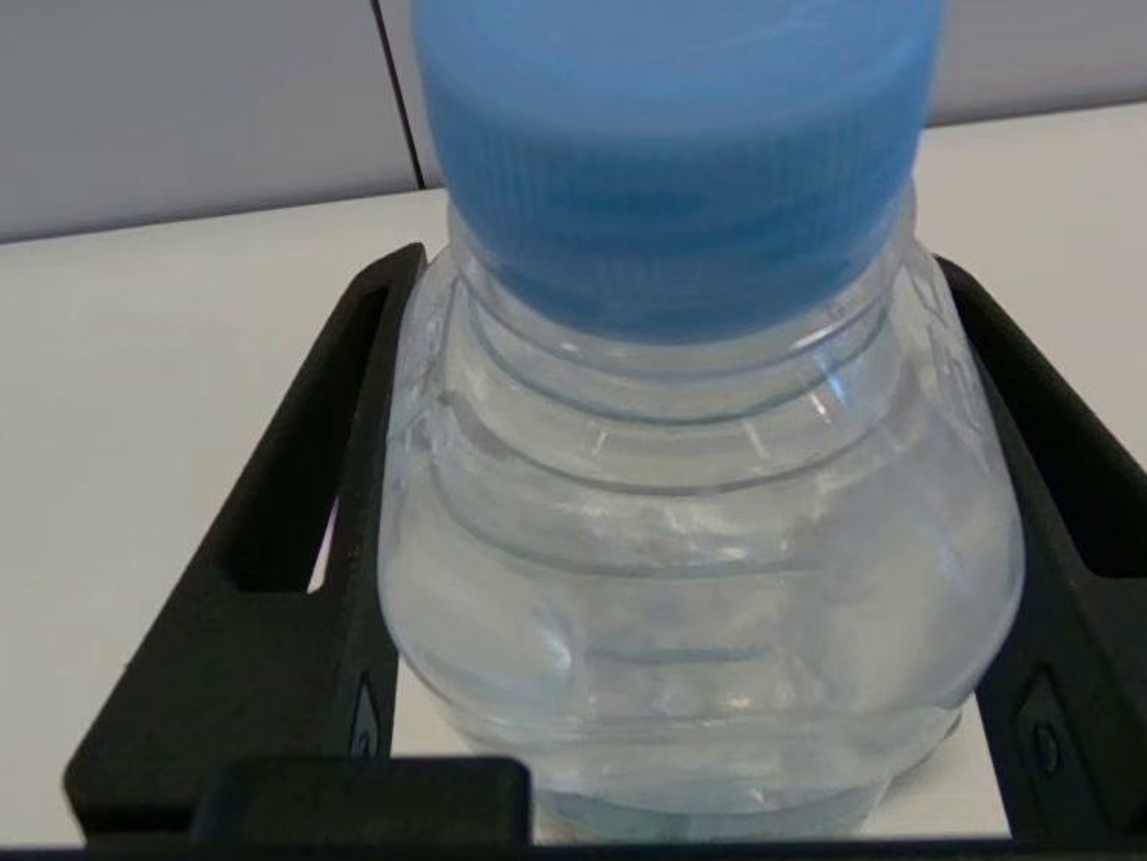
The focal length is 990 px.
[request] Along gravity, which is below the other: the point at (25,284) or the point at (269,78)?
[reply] the point at (25,284)
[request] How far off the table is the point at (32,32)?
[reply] 122 millimeters
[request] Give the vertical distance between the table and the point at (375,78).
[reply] 77 millimeters
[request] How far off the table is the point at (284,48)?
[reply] 99 millimeters
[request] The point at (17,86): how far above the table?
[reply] 96 millimeters
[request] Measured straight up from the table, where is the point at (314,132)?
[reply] 50 millimeters
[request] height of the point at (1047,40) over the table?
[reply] 53 millimeters
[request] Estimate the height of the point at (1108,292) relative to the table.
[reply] 0 millimeters
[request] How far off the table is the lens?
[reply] 341 millimeters
